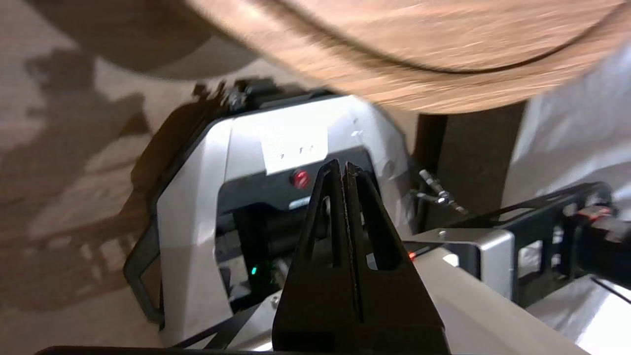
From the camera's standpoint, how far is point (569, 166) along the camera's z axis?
0.513m

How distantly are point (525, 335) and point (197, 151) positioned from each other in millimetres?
421

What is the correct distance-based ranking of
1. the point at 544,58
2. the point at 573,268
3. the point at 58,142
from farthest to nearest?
the point at 58,142 > the point at 573,268 > the point at 544,58

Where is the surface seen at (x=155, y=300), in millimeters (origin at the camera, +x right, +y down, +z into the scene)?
(-281, 211, 558)

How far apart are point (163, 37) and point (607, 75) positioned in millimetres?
737

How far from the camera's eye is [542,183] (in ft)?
1.813

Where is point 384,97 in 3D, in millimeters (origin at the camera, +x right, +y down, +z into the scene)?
(28, -33, 128)

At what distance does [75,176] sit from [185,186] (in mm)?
336

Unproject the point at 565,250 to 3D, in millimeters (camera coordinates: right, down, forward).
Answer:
(345, 96, 433)

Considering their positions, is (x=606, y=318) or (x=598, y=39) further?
(x=606, y=318)

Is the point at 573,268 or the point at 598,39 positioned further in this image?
the point at 573,268

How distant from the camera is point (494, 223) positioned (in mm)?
391

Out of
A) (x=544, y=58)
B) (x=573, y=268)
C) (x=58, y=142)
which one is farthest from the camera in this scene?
(x=58, y=142)

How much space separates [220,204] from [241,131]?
0.408ft

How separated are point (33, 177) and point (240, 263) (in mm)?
428

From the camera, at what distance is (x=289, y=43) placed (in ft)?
0.372

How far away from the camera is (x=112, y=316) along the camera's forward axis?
0.803 m

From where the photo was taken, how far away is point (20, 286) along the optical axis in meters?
0.682

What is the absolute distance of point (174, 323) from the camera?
0.565m

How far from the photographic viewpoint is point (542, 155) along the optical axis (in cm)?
53.9

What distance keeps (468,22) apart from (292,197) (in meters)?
0.452

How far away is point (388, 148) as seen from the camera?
0.611 m

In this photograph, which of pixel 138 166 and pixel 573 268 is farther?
pixel 138 166
